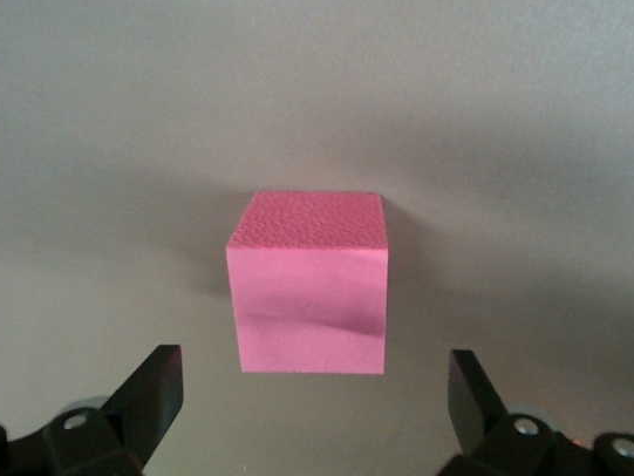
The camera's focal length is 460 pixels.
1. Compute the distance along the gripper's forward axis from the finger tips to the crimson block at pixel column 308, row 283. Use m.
The crimson block at pixel column 308, row 283 lies ahead of the gripper tips, along the gripper axis, by 0.011 m.
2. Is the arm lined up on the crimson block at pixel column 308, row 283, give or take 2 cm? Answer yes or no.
No.
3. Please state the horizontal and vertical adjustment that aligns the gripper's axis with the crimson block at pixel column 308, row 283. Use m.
To center the crimson block at pixel column 308, row 283 on the tool axis, the gripper moves 0.003 m to the left and 0.030 m up.
